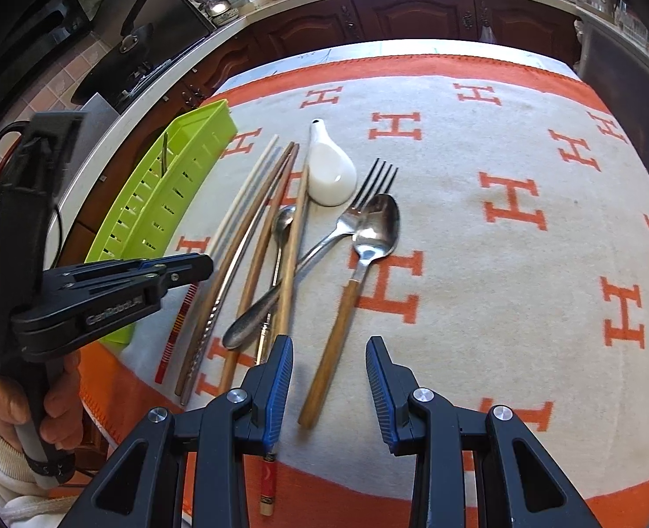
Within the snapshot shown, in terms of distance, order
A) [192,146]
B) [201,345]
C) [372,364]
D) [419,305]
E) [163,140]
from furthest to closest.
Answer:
[163,140]
[192,146]
[201,345]
[419,305]
[372,364]

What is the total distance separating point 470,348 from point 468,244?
0.063m

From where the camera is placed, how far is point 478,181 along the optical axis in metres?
0.164

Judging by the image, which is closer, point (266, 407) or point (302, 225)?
point (266, 407)

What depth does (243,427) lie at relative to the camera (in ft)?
0.216

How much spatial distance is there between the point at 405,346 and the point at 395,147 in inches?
6.14

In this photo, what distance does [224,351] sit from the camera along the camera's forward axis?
170 mm

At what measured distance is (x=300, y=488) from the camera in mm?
114

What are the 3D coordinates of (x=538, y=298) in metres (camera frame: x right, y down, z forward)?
(0.123, 0.018, 0.119)

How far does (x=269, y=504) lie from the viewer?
0.110 metres

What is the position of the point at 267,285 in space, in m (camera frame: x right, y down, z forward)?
(-0.039, 0.015, 0.182)

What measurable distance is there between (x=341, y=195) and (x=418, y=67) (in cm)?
23.4

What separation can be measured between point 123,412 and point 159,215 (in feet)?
0.653

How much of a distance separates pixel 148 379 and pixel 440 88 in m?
0.402

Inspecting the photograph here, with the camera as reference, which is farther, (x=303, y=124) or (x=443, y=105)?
(x=303, y=124)

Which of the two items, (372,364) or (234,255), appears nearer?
(372,364)

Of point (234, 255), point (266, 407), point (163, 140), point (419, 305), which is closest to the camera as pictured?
point (266, 407)

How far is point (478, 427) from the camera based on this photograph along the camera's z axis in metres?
0.062

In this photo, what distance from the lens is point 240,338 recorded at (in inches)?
6.42

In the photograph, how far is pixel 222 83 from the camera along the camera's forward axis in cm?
61.3

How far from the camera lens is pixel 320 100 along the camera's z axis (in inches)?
10.77

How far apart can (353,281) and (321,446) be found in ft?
0.320

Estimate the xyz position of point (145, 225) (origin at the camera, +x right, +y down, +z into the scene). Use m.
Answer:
(-0.171, -0.039, 0.214)
